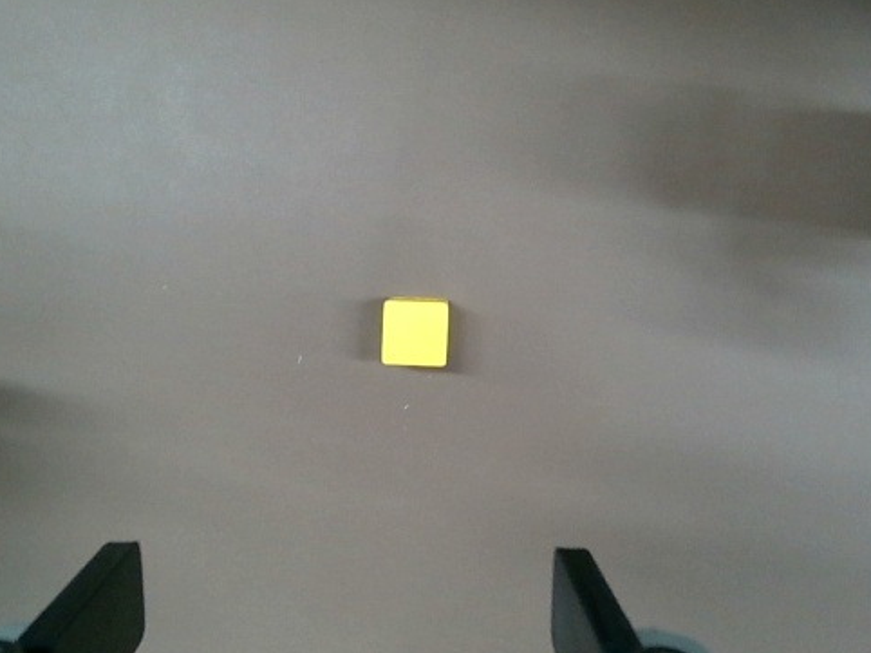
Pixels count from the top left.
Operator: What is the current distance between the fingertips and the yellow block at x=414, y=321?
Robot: About 37.2cm straight-line.
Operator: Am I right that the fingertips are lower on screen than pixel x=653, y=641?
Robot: No.
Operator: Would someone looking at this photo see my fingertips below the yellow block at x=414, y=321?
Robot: Yes.
